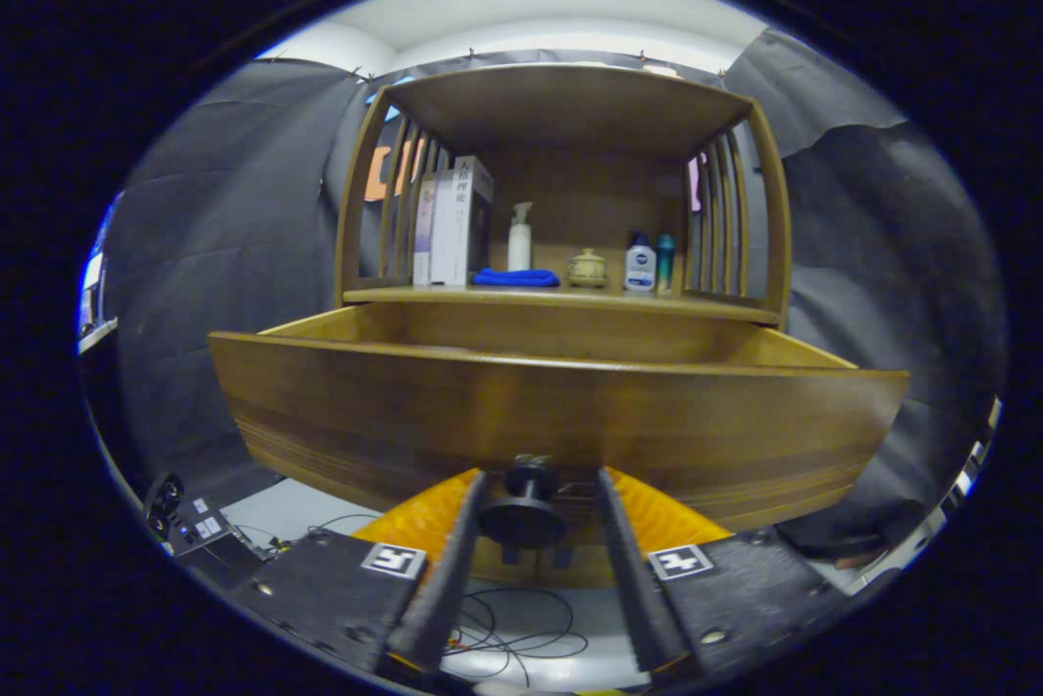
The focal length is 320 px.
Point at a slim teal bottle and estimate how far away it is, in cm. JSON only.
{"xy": [665, 260], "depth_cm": 61.5}
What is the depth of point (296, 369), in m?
0.139
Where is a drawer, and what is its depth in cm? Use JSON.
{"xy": [558, 414], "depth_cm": 13.5}
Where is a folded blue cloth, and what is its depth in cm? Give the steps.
Location: (516, 277)
Opposite edges: (473, 277), (558, 278)
Span in pixels = √((558 − 473)² + (278 − 277)²) = 85 px
Real span ≈ 14.6 cm
Depth = focal length × real span ÷ span in pixels = 320 × 14.6 ÷ 85 = 55.0 cm
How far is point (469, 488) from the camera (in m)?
0.122
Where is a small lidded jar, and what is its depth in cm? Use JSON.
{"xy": [587, 269], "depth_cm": 57.6}
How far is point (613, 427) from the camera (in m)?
0.135
